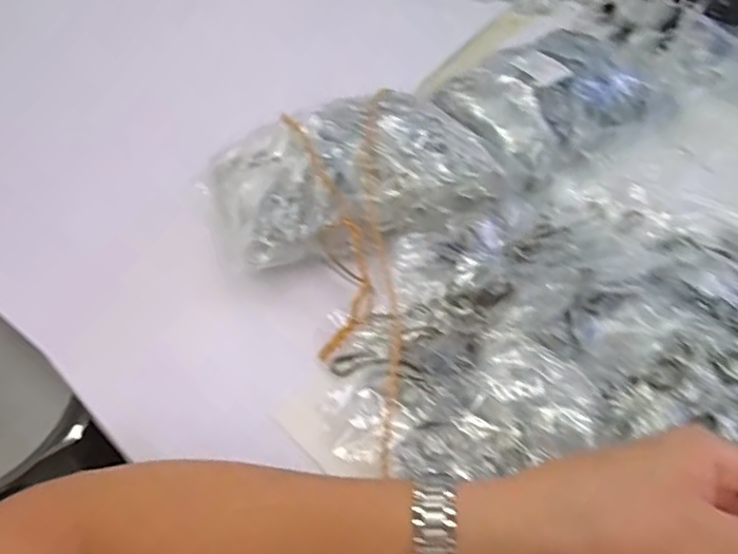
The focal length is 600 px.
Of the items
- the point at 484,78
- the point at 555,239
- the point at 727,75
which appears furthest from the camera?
the point at 727,75

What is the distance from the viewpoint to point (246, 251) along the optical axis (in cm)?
47.3

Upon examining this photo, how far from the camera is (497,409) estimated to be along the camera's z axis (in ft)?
1.367

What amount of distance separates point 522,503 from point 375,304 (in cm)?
22.0

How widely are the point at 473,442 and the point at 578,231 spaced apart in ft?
0.713

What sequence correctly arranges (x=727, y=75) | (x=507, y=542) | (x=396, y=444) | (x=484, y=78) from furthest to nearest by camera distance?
(x=727, y=75)
(x=484, y=78)
(x=396, y=444)
(x=507, y=542)

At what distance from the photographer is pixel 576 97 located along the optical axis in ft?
1.851

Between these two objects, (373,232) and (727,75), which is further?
(727,75)

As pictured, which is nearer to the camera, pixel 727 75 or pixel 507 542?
pixel 507 542

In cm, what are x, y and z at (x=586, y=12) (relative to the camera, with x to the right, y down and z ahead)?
(27.9, -33.9, 76.2)

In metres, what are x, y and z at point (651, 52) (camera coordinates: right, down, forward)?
(0.321, -0.256, 0.679)

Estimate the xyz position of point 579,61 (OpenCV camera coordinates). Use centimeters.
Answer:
(20.7, -21.2, 58.6)

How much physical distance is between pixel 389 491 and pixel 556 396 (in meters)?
0.149

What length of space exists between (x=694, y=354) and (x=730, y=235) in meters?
0.159

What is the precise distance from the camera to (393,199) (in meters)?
0.508

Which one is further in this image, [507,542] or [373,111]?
[373,111]

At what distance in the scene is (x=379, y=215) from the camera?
1.667ft

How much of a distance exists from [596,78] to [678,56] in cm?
13.0

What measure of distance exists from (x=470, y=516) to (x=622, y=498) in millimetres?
71

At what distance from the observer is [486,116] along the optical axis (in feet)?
1.824

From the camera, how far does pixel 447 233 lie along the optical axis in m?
0.511

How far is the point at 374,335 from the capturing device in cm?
46.1

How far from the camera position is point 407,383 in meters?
0.443
